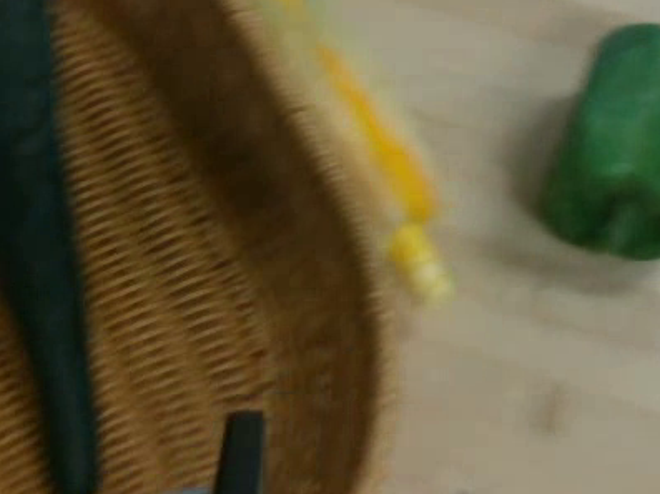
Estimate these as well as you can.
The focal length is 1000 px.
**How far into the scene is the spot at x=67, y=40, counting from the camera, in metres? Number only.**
0.442

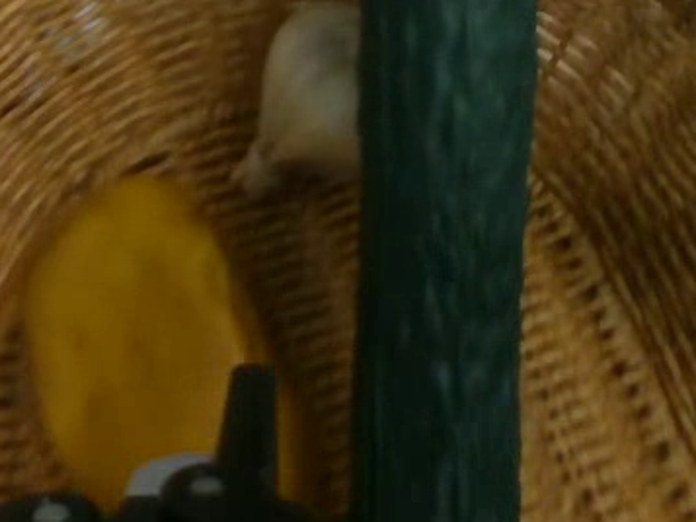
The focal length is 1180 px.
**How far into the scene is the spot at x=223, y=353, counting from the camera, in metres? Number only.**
0.265

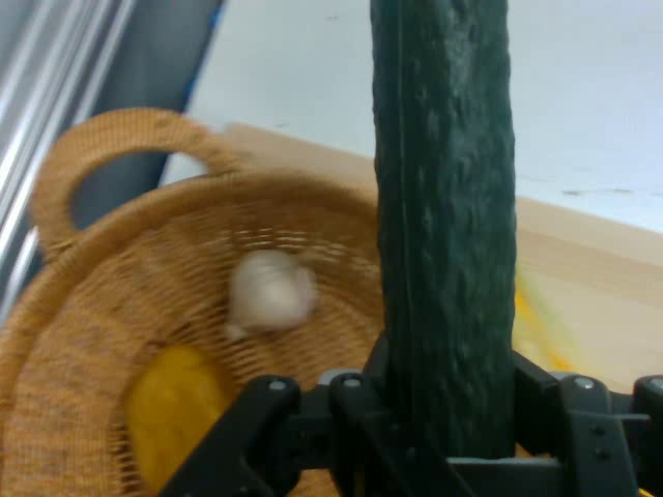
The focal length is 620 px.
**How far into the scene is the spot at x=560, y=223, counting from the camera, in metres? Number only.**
0.386

